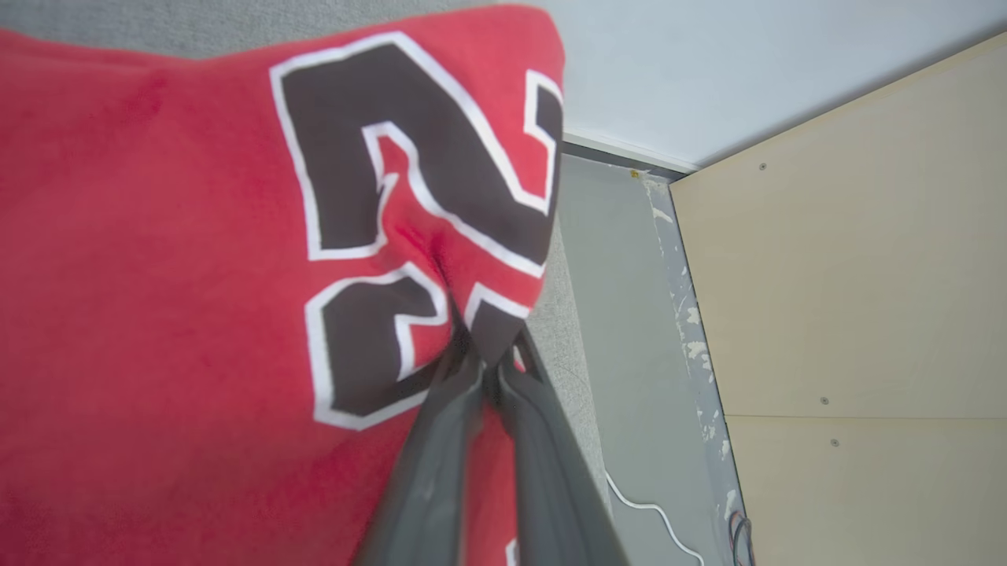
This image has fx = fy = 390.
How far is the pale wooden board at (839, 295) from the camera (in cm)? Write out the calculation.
Real span ≈ 59.1 cm
Endpoints: (839, 108), (839, 415)
Span in the image = 415 - 108 = 307 px
Depth = focal length * real span / span in the image = 390 * 59.1 / 307 = 75.1 cm
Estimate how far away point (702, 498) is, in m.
0.81
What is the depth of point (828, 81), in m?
0.66
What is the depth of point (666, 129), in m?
0.75
